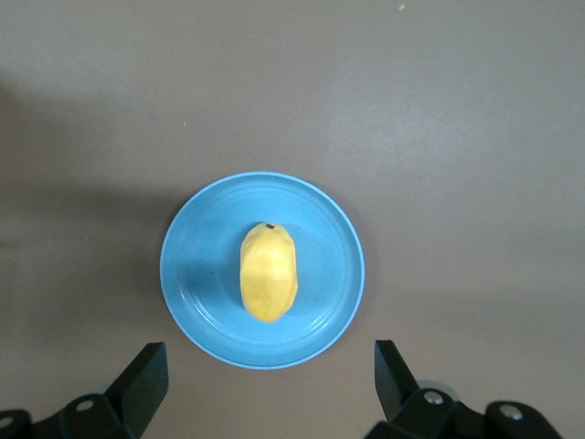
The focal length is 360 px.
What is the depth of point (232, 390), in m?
0.381
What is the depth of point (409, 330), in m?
0.368
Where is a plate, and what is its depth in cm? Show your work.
Location: (199, 256)
Edges: (160, 270), (364, 270)
Span in pixels = 364 − 160 = 204 px
Physical span ≈ 19.6 cm
Depth = focal length × physical span ÷ span in pixels = 360 × 19.6 ÷ 204 = 34.6 cm
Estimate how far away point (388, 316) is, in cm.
36.6
